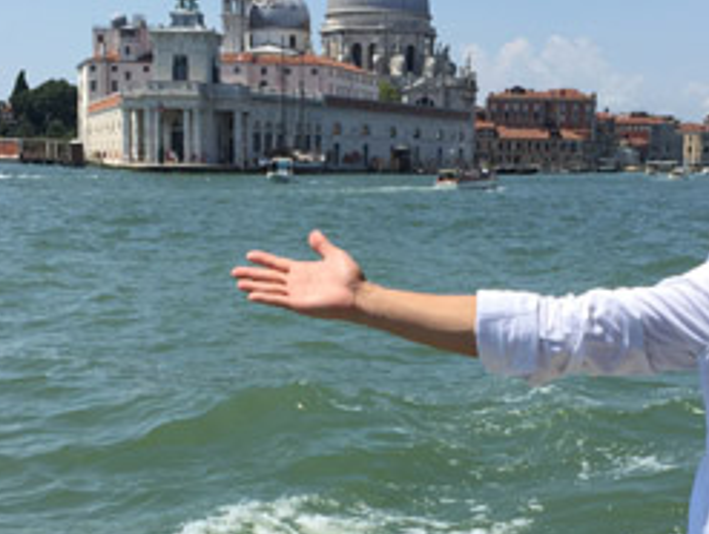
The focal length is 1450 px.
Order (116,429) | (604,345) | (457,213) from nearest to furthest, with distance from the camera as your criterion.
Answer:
1. (604,345)
2. (116,429)
3. (457,213)

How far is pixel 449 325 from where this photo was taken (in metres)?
2.08

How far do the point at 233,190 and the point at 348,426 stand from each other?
66498 mm

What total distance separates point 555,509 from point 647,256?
2064 centimetres

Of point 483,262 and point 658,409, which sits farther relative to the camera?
point 483,262

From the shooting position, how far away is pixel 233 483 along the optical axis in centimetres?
910

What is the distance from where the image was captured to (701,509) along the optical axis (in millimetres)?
2070

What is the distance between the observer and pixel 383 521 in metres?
7.99

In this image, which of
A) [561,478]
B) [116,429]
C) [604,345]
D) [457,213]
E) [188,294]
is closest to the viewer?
[604,345]

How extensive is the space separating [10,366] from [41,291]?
24.9ft

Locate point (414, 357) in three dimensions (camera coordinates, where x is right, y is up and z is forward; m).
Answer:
(0.60, -0.91, 14.52)

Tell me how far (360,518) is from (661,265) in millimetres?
17452

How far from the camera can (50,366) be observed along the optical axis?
14.0 metres

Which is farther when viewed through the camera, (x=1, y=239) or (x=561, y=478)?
(x=1, y=239)

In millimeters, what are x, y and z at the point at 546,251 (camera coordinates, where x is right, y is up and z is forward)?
(4119, 330, 31122)

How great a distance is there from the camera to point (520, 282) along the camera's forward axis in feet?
76.0

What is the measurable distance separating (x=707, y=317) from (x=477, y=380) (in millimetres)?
11013

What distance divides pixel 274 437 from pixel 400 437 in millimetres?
924

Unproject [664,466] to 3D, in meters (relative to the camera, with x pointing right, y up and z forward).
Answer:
(2.00, -1.28, 9.23)

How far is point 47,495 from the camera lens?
8873mm

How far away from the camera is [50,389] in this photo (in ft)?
41.5

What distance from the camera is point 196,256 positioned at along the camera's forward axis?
1149 inches
